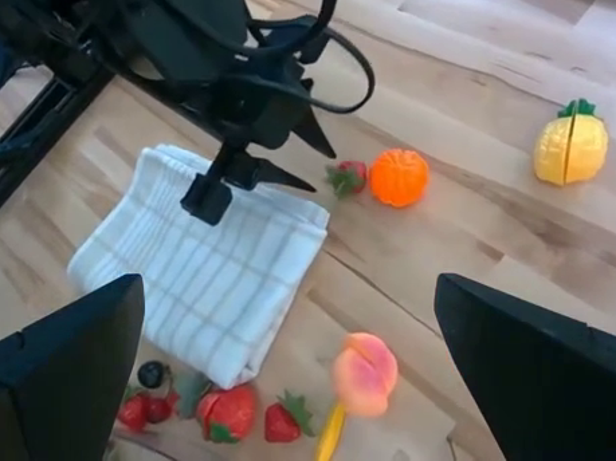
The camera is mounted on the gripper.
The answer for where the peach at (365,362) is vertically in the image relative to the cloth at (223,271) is down.
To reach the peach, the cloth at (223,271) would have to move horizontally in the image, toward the right.
